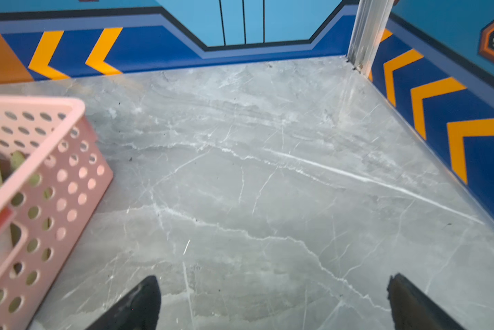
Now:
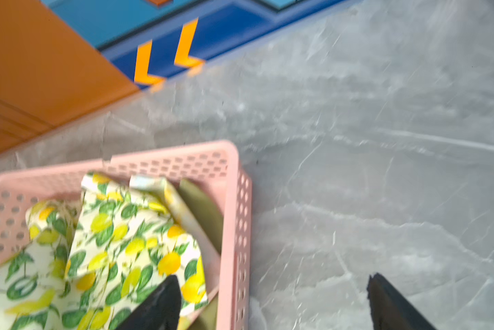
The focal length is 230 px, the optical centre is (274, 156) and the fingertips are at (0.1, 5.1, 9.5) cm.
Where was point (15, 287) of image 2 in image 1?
out of view
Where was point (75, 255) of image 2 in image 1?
out of view
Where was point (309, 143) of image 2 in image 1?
[195, 150]
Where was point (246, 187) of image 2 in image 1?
[97, 172]
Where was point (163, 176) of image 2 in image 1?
out of view
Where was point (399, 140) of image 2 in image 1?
[281, 160]
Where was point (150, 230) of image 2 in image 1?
out of view
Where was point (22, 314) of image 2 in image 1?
out of view
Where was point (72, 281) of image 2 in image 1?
out of view
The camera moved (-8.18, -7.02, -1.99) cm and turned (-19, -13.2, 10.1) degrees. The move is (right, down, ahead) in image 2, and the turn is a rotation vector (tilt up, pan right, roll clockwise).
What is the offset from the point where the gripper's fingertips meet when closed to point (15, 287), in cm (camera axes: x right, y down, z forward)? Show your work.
Match in image 1: out of view, so can't triangulate
Depth by eye ≈ 20.4 cm
Right of the camera ≈ -23.1 cm
Down from the camera ≈ 10.9 cm
From the fingertips = (right, down, depth) − fingertips = (-23.1, 10.9, 20.4) − (0.1, 5.1, 9.5) = (-23.2, 5.8, 10.9) cm
Would closing now pinch that exact spot? no
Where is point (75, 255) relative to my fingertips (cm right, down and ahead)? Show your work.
Match in image 1: out of view, so can't triangulate
Depth by eye ≈ 24.5 cm
Right of the camera ≈ -21.3 cm
Down from the camera ≈ 9.8 cm
From the fingertips = (right, down, depth) − fingertips = (-21.3, 9.8, 24.5) − (0.1, 5.1, 9.5) = (-21.4, 4.7, 15.0) cm
Would closing now pinch that exact spot? no
